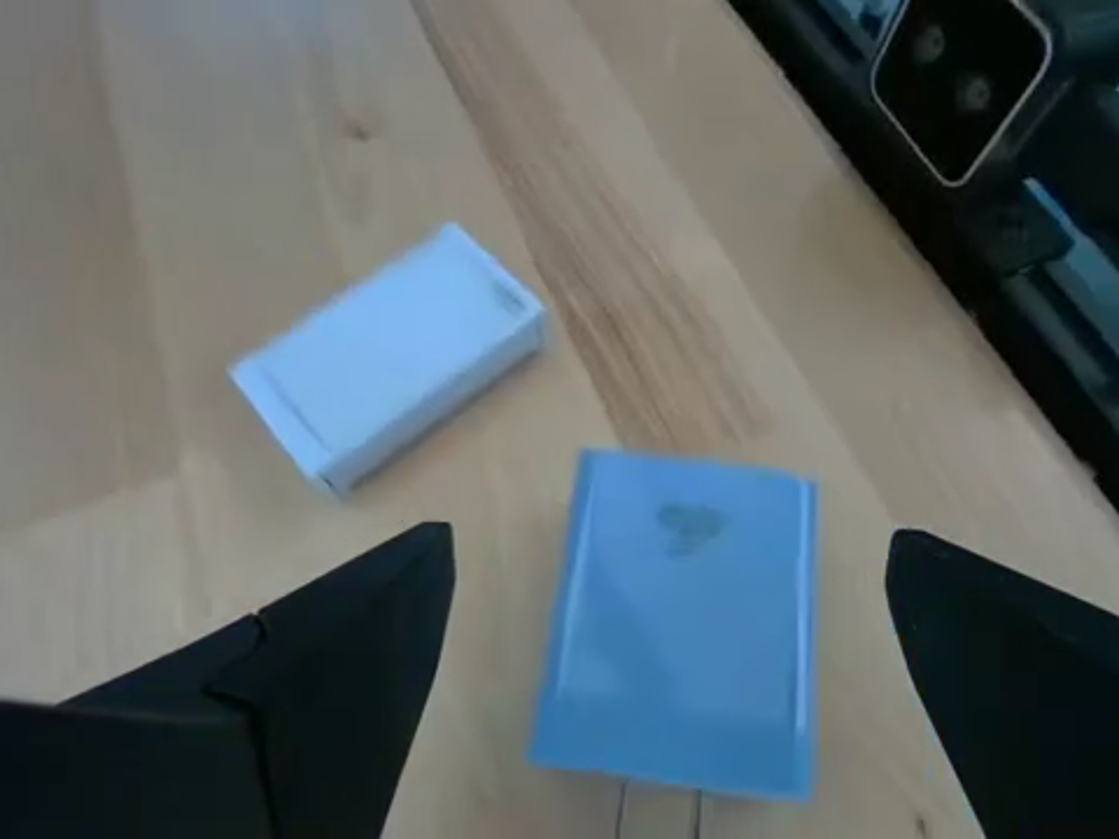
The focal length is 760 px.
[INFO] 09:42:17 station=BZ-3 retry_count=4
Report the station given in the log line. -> The station is BZ-3.
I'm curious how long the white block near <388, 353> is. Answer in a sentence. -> Judging from the image, the white block near <388, 353> is about 6.2 cm long.
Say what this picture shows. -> Two box-like objects, one pale and one blue, lie on a wooden surface, with dark gripper fingers reaching in from the lower corners.
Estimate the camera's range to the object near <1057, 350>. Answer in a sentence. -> From the viewpoint of this photo, the object near <1057, 350> is 17.8 cm away.
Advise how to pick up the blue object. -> Grip it gently by opposite sides.
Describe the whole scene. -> A light wooden surface with visible grain holds a pale block and a blue box-like object. Two dark gripper fingers extend in at the bottom on either side of the blue one. Black equipment with a dark, light-rimmed panel fills the upper right corner.
